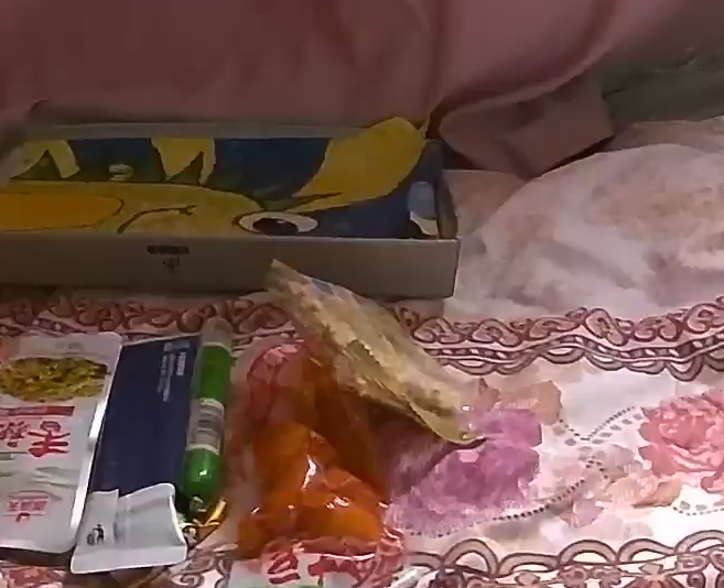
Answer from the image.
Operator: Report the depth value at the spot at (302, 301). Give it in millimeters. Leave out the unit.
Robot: 383
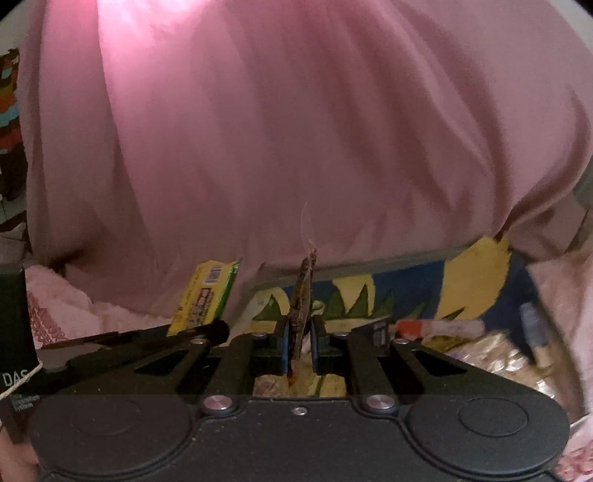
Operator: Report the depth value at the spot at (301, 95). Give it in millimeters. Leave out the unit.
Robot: 372
